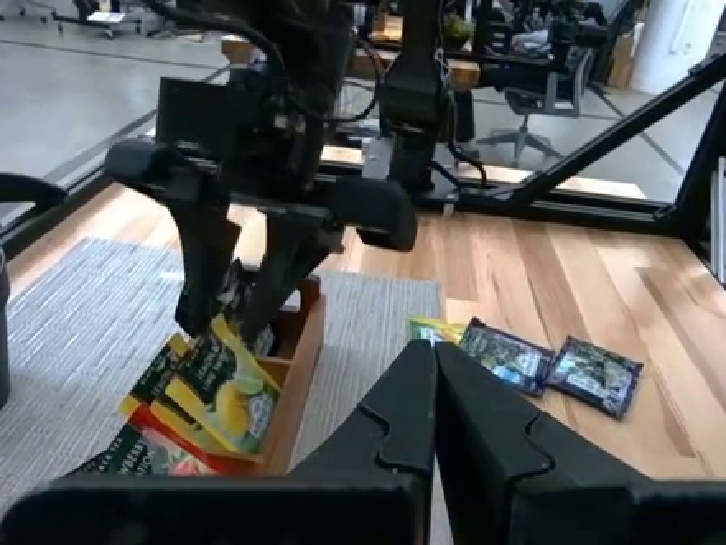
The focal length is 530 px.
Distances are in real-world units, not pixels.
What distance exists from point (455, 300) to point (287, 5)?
31.8 cm

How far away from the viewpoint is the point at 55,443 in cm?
34.4

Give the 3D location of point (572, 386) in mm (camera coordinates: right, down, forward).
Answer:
(167, 90, 414)

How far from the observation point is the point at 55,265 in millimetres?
515

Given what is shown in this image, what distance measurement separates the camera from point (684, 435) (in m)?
0.382

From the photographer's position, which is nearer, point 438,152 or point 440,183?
point 440,183

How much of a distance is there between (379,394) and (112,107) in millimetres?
4220

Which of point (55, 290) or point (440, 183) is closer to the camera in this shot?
point (55, 290)

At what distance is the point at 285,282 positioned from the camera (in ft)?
1.044

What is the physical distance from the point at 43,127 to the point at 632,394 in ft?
12.325

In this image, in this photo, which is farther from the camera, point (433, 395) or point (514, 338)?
point (514, 338)

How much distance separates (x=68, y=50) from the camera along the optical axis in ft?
16.428

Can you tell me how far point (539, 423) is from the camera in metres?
0.069

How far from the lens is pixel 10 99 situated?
12.235 feet

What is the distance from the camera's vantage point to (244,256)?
55.8cm

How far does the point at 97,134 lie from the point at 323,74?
3.452 metres

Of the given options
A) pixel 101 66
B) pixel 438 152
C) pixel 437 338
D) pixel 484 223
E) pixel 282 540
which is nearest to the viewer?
pixel 282 540

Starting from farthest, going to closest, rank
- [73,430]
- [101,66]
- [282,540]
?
[101,66]
[73,430]
[282,540]

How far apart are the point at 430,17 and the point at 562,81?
1.334 metres

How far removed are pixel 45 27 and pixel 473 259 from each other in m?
6.311

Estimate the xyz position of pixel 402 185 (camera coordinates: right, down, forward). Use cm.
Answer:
(5.2, -11.2, 68.4)

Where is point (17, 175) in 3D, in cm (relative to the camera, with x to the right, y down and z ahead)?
(-35.0, -9.9, 55.8)

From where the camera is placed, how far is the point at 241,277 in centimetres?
38.3
